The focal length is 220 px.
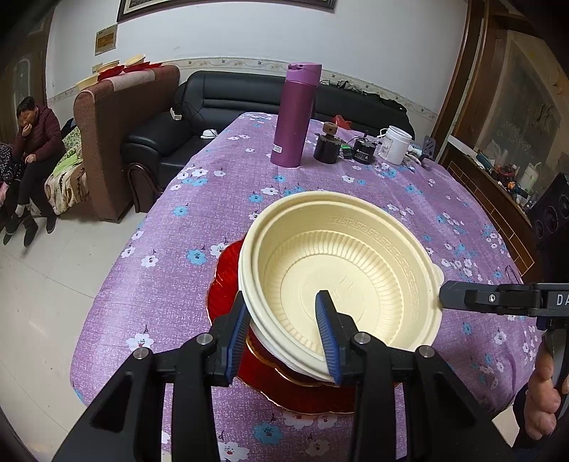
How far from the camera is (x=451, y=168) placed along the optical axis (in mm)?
1202

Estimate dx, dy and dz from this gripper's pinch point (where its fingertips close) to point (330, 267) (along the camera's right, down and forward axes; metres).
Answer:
(0.039, -0.011, 0.049)

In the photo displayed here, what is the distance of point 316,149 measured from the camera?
19.03 inches

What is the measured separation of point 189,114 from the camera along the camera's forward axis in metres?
1.27

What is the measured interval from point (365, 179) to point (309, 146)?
0.603 feet

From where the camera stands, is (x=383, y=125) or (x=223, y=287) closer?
(x=223, y=287)

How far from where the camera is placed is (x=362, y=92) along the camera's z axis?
4.554 ft

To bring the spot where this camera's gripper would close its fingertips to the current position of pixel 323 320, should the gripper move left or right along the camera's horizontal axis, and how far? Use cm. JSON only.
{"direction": "right", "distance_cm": 1.9}

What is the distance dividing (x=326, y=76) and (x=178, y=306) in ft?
6.10

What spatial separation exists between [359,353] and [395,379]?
20 millimetres

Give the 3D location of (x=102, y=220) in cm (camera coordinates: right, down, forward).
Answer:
(-128.1, -13.7, 115.3)

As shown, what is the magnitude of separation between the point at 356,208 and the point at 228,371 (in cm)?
15.9

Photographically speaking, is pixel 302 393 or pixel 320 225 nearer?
pixel 302 393

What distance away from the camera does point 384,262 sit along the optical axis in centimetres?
17.5

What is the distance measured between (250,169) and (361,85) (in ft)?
5.47

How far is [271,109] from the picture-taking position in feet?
4.47

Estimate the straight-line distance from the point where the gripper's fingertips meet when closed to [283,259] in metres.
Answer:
0.04

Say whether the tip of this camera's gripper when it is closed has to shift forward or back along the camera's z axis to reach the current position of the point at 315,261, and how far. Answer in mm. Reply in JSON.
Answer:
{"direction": "forward", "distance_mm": 49}

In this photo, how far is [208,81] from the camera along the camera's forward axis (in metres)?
1.22

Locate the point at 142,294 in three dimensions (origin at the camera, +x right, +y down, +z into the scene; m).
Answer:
(-0.144, 0.057, 0.185)

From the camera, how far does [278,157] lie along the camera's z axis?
0.42 metres

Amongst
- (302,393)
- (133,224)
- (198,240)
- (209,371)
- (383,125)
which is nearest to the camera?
(209,371)

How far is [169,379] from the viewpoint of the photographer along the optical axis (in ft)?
0.20

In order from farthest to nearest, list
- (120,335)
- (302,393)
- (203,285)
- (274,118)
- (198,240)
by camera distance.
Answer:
(274,118) → (198,240) → (203,285) → (120,335) → (302,393)

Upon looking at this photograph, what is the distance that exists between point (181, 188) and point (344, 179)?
0.32 m

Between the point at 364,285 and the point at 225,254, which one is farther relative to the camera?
the point at 225,254

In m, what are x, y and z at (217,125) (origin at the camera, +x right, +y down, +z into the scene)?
(-0.456, -0.791, 1.317)
